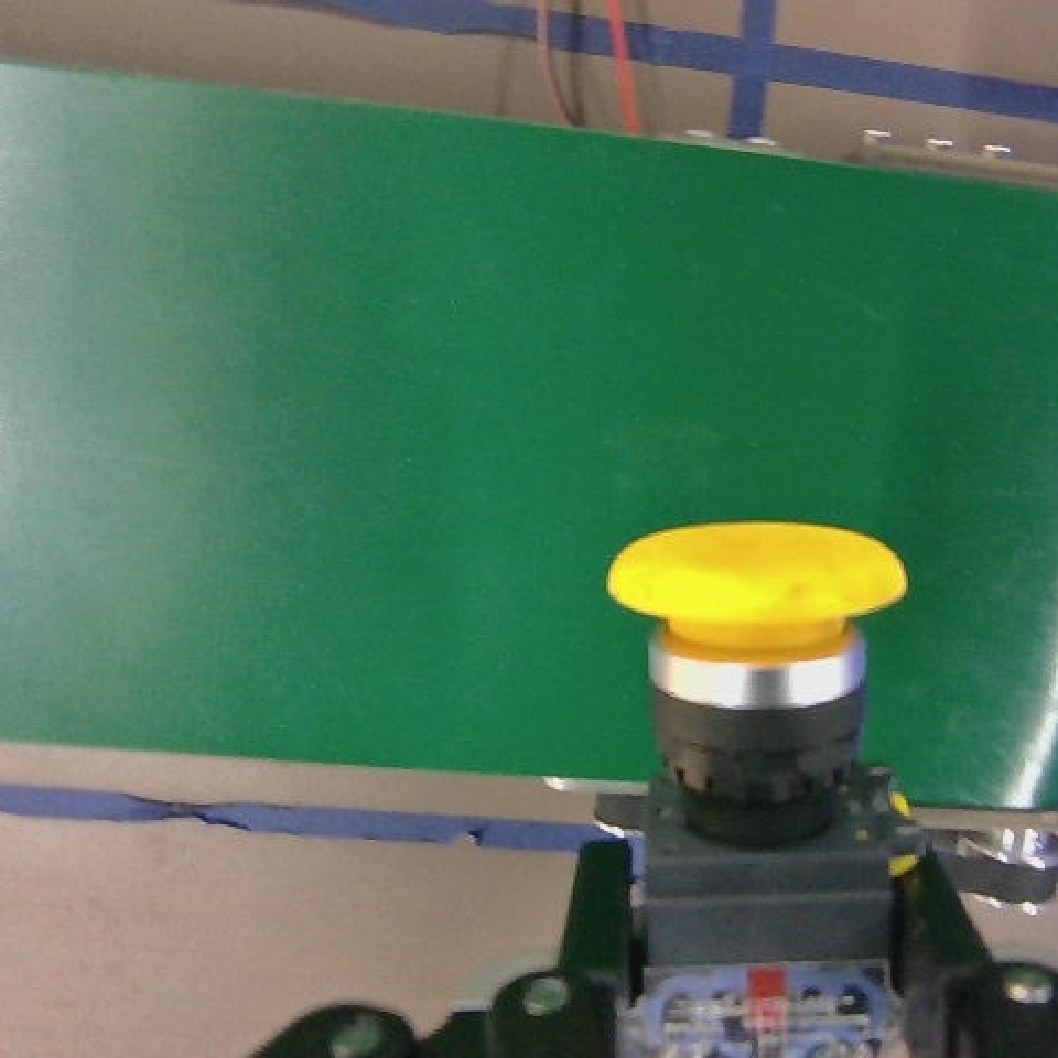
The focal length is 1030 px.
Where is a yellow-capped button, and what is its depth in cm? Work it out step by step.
Position in the image: (741, 589)
Endpoints: (609, 589), (907, 589)
Size in the image = 907 − 609 = 298 px
Actual size ≈ 4.2 cm
Depth = focal length × actual size ÷ size in the image = 1030 × 4.2 ÷ 298 = 14.5 cm
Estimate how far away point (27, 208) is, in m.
0.219
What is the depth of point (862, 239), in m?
0.234
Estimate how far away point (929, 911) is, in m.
0.132
